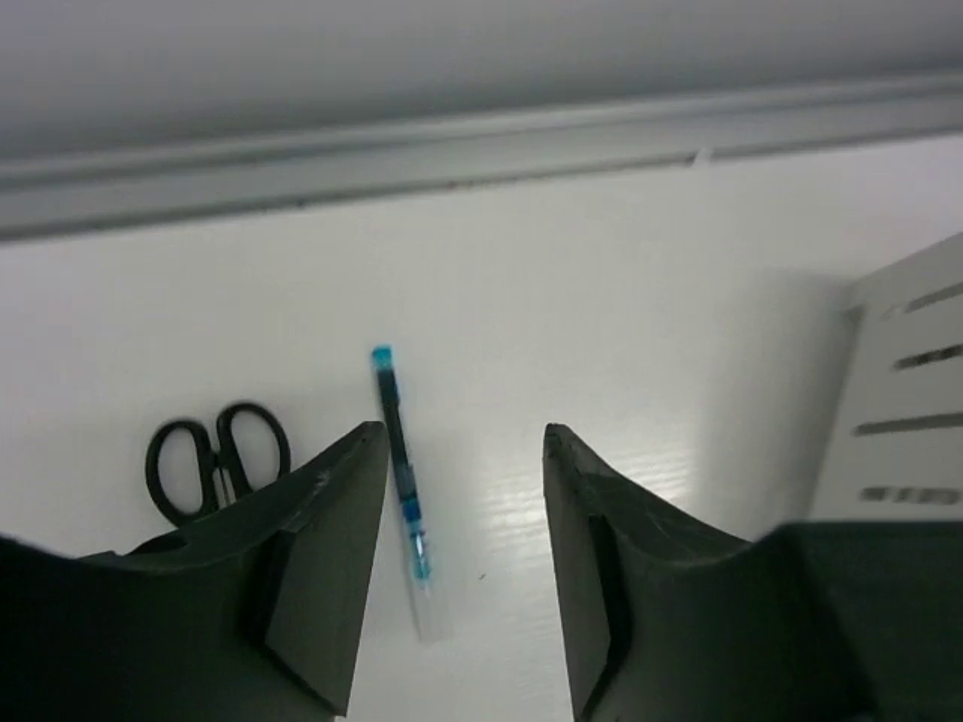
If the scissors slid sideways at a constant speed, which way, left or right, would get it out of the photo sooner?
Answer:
left
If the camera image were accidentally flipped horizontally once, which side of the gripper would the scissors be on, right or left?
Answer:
right
